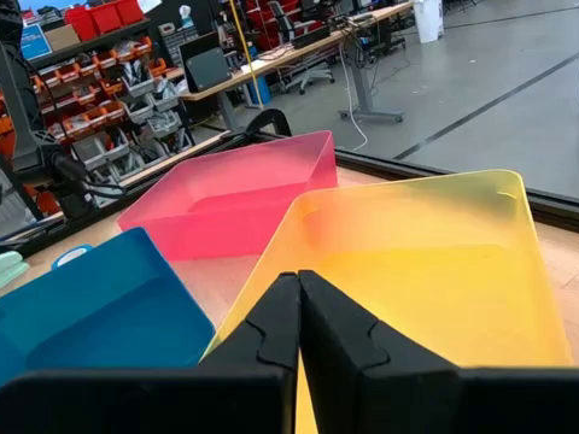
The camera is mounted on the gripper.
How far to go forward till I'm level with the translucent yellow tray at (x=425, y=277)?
About 191 mm.
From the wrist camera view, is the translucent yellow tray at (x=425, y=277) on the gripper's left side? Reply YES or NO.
NO.
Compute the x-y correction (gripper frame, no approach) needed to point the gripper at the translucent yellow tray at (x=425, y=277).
Right 129 mm / down 103 mm.
